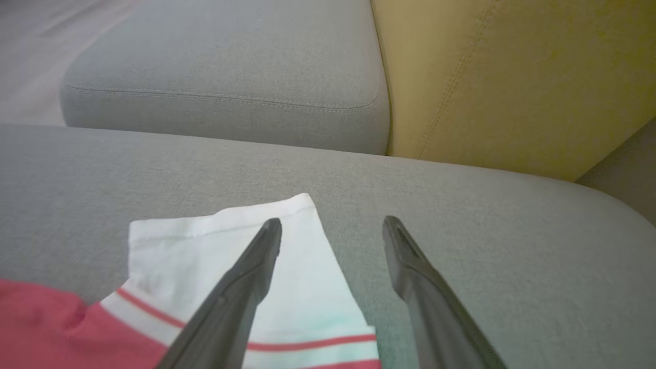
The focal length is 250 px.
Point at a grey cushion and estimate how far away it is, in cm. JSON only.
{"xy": [256, 70], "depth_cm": 39.7}
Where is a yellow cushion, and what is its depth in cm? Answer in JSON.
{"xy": [523, 76], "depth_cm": 27.1}
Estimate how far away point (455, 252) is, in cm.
19.9
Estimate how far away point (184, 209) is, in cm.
20.1
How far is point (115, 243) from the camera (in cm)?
17.7
